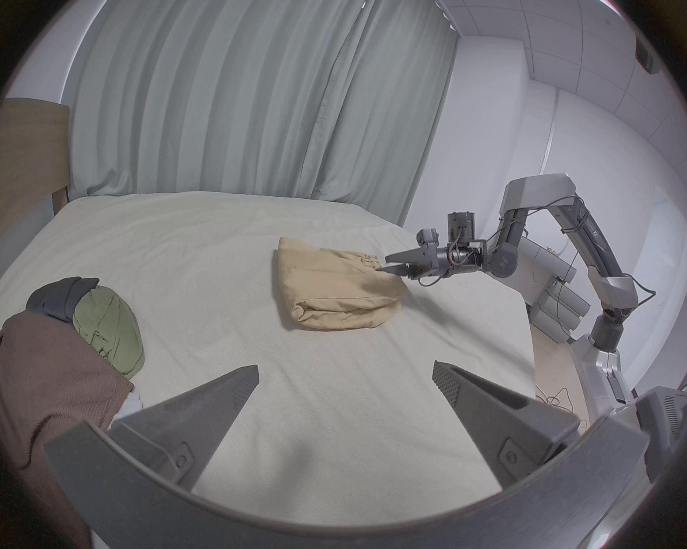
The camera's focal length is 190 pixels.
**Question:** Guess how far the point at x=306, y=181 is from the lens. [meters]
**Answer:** 1.227 m

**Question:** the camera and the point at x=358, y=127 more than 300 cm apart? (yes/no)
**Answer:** No

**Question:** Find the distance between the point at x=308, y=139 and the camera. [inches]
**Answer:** 41.9 in

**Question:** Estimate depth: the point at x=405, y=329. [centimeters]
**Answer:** 34.8 cm

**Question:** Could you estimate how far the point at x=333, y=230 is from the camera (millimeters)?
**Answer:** 756 mm

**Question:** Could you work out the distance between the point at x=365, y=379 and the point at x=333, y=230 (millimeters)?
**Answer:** 614 mm

